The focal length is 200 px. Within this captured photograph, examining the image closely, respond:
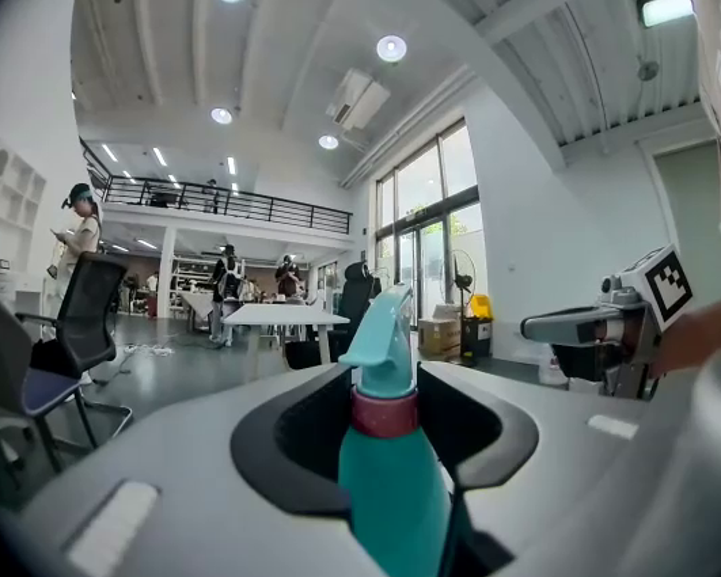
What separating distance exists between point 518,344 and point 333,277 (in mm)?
5676

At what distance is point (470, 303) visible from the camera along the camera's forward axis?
2.869 metres

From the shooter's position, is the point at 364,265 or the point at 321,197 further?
the point at 321,197

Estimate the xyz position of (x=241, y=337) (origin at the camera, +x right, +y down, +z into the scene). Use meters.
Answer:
(-2.115, 0.887, 3.397)

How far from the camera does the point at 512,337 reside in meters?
2.147

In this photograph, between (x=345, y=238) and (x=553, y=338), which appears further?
(x=345, y=238)

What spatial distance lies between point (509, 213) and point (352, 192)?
532.6 centimetres

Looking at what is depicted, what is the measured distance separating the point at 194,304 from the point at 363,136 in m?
5.691

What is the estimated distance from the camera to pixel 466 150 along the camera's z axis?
3015mm

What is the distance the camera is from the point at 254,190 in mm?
5128

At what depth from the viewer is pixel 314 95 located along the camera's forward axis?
3.800 m

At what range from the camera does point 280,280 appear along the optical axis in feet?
13.474

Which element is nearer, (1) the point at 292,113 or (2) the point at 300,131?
(1) the point at 292,113

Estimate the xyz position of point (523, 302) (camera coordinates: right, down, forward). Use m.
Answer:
(2.024, 0.211, 2.119)

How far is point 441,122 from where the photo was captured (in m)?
3.179

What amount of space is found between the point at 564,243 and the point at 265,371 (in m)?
3.587

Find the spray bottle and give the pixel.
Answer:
[393, 501]

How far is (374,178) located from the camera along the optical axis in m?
5.474
